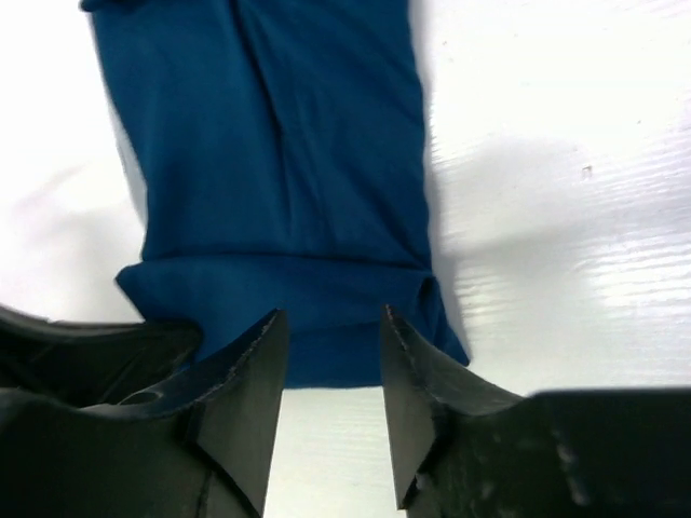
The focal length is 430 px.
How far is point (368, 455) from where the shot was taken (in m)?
0.26

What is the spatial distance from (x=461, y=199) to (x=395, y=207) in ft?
0.10

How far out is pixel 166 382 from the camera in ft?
0.28

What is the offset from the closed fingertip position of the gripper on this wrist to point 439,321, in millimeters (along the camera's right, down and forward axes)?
(50, 9, 58)

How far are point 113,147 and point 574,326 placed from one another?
0.955ft

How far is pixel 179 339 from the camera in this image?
262mm

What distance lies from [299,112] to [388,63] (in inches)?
1.95

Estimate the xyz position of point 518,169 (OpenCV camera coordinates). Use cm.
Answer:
(7.6, -4.1, 18.8)

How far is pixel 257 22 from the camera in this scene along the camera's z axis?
203 millimetres

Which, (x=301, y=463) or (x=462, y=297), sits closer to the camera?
(x=462, y=297)

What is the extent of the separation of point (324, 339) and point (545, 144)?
0.460ft

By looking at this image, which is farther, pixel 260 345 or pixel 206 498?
pixel 260 345

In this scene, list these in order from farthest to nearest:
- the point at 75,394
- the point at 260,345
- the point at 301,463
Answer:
the point at 301,463 → the point at 75,394 → the point at 260,345

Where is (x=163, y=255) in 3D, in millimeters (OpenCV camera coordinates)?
(-118, -4, 273)

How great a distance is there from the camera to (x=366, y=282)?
0.21 meters

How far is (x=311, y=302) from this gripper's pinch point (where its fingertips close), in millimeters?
74

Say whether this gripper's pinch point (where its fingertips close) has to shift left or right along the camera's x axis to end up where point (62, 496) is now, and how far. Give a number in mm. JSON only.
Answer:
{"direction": "left", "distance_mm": 20}

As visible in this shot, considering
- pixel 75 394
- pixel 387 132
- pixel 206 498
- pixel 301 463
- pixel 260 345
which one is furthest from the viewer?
pixel 301 463

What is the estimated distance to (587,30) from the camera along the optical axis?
0.17 meters

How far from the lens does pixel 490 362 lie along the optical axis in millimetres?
214

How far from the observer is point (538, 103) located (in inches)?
7.01

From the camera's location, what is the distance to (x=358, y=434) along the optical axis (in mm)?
259

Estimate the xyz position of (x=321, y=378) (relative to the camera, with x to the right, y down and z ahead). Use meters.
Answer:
(-0.014, 0.062, 0.228)

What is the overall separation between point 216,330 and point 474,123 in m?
0.19

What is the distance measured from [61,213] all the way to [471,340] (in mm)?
304

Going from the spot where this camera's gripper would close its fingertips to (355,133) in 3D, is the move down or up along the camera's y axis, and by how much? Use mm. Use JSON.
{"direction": "up", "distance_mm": 80}
